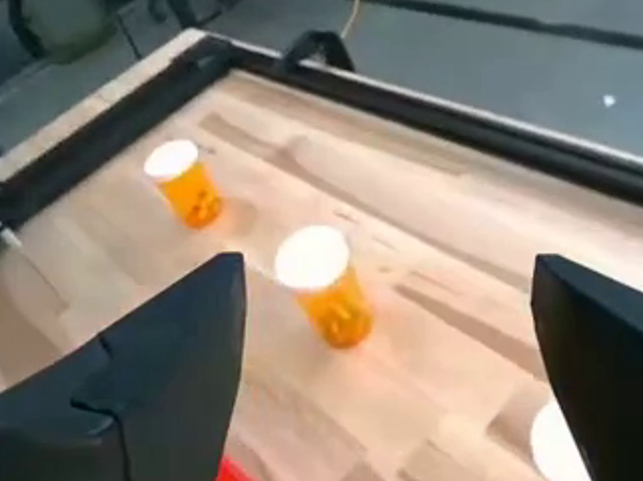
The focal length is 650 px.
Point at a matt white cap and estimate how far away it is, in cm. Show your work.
Pixel: (176, 154)
Endpoints: (148, 177), (192, 142)
Size in the image = sqrt((192 - 148)^2 + (177 - 142)^2) = 56 px
Physical size ≈ 4.7 cm
Depth = focal length * physical size / size in the image = 650 * 4.7 / 56 = 54.6 cm
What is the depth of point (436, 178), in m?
0.514
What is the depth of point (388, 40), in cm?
257.8
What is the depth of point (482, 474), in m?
0.332
